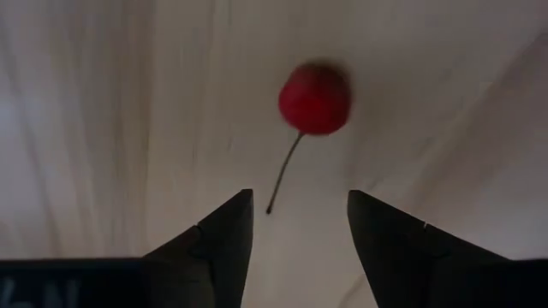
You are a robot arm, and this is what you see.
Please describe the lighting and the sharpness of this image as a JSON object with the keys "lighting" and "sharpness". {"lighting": "dim", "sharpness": "slightly blurry"}
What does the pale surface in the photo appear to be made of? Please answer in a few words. Possibly light-coloured wood
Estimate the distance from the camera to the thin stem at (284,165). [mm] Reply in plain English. The depth of the thin stem at (284,165) is 113 millimeters.
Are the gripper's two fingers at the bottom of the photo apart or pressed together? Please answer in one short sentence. The two fingers are apart, with a gap between them.
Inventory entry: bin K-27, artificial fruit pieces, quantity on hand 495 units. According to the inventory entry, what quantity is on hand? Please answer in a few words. 495 units
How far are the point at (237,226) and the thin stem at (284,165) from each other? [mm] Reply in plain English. Measured in 3D, the distance from the point at (237,226) to the thin stem at (284,165) is 41 millimeters.
